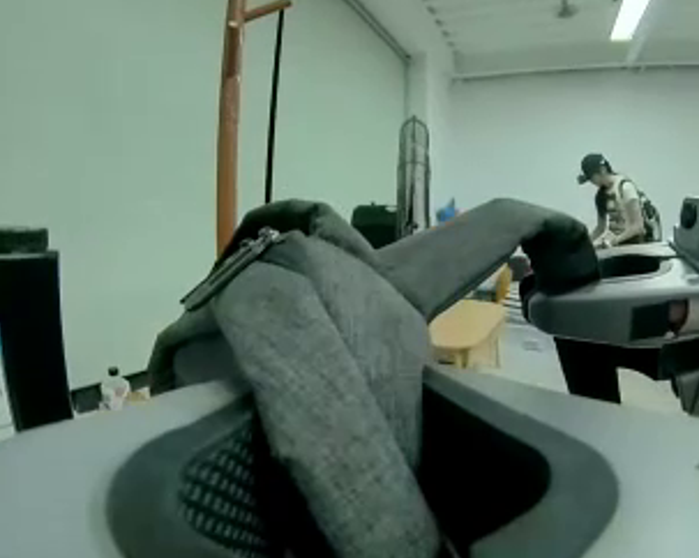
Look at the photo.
Order point [610, 114] and point [517, 17] by distance to the camera: which is closest?
[A] point [610, 114] [B] point [517, 17]
Answer: [B]
Order point [416, 56] and point [245, 167] by distance to the camera: which is closest?
[A] point [416, 56] [B] point [245, 167]
Answer: [B]
Order point [570, 317] and point [534, 49] by distance to the camera: which is closest?
[A] point [534, 49] [B] point [570, 317]
Answer: [B]
Compute the depth of point [531, 344] in camera coordinates.
[A] 2.67 m [B] 0.66 m [C] 0.33 m [D] 1.33 m
Answer: [A]
